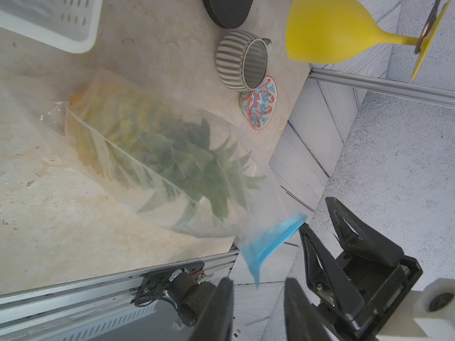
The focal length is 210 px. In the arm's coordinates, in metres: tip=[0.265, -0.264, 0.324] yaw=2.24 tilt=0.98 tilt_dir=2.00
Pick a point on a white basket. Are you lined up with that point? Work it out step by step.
White basket: pixel (46, 5)
Spot straight below the gripper: (27, 114)
Error right in the picture ≈ 0.061 m
Error up in the picture ≈ 0.091 m
Picture right, in the arm's axes = (cos(yaw), sin(yaw)) = (cos(2.24), sin(2.24)) = (-0.620, 0.784)
Picture up, in the arm's axes = (-sin(yaw), cos(yaw)) = (-0.784, -0.620)
Move = error right * picture right + error up * picture up = 0.061 * (-0.620, 0.784) + 0.091 * (-0.784, -0.620) = (-0.109, -0.009) m
New position = tip + move = (0.265, -0.264) + (-0.109, -0.009) = (0.156, -0.273) m
Length of the move = sqrt((-0.109)^2 + (-0.009)^2) = 0.109 m
Lined up (within 0.02 m)? 0.109 >= 0.02, so no
